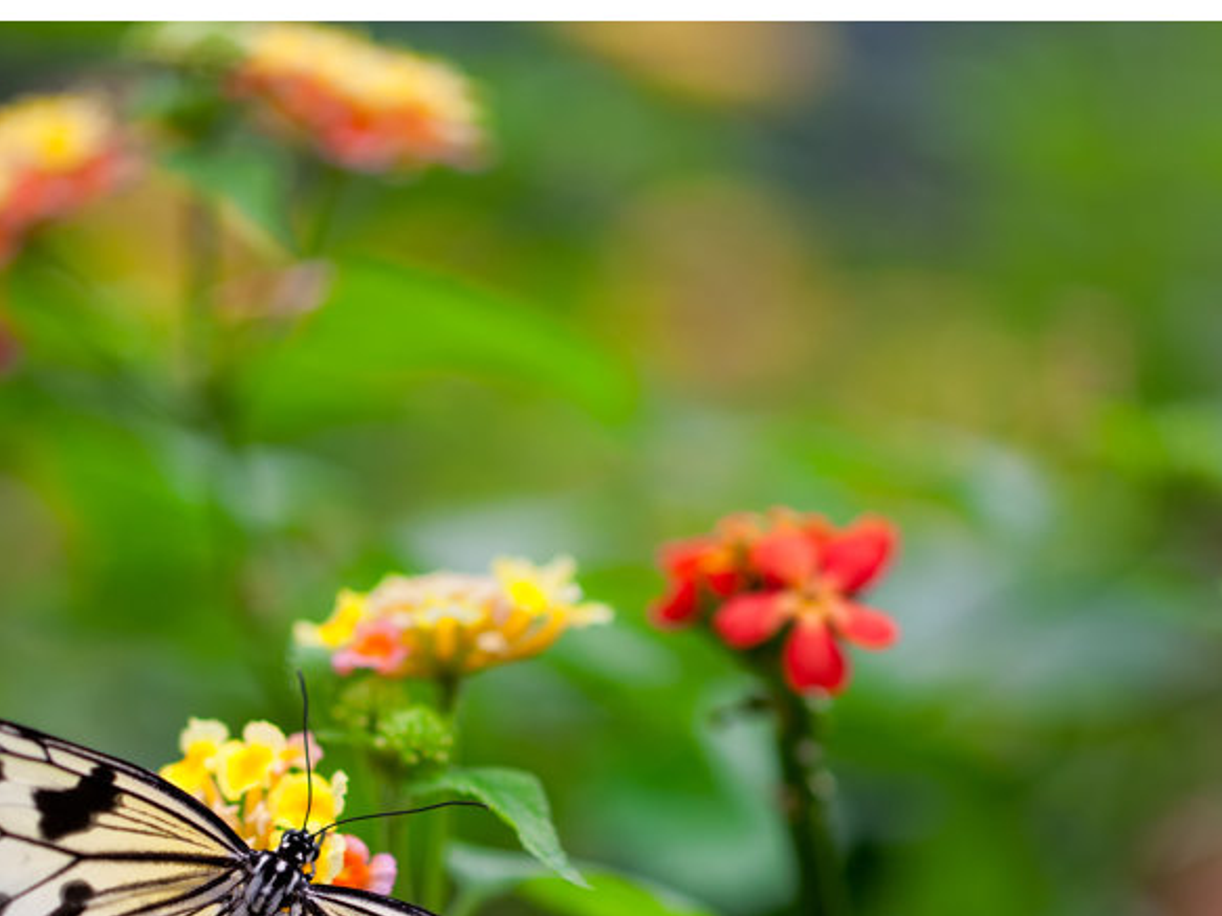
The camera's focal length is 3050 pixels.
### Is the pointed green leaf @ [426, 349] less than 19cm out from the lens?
No

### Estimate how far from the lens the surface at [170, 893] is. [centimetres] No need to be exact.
32

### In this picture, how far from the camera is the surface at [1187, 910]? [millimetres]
620

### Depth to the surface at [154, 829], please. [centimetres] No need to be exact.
32

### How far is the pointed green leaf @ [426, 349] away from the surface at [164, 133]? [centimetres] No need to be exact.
6

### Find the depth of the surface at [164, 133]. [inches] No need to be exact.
16

